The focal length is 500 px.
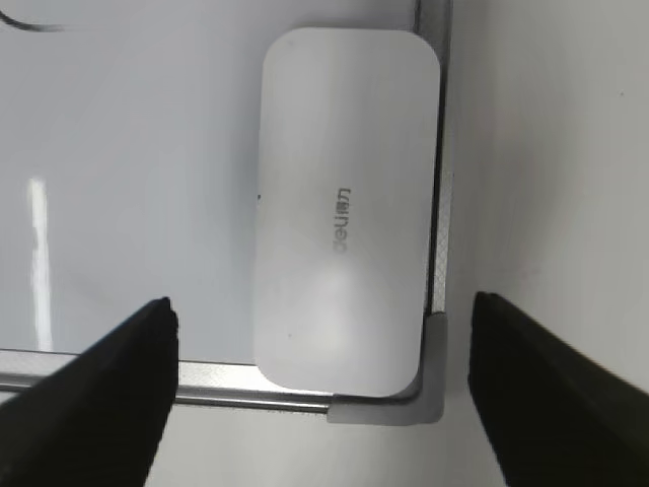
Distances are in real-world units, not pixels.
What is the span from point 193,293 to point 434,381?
0.11 metres

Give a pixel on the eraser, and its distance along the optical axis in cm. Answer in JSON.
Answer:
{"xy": [345, 203], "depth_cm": 17.1}

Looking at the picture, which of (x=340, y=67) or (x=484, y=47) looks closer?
(x=340, y=67)

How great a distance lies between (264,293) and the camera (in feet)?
0.58

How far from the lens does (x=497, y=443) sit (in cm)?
10.5

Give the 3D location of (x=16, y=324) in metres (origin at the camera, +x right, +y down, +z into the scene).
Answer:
(-0.136, 0.043, 0.220)

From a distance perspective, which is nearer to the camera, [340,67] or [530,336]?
[530,336]

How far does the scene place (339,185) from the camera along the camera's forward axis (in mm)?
170

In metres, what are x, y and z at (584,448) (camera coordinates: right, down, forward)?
(0.037, 0.032, 0.071)

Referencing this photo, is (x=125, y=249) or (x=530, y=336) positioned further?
(x=125, y=249)

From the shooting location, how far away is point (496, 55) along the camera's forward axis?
200mm

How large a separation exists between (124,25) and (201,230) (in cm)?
8.8

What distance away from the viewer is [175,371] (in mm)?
119

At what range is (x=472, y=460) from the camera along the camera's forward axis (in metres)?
0.22

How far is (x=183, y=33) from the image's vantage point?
0.20 metres

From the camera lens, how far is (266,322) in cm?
17.8

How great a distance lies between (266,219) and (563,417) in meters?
0.12

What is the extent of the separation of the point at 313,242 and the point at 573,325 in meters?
0.12
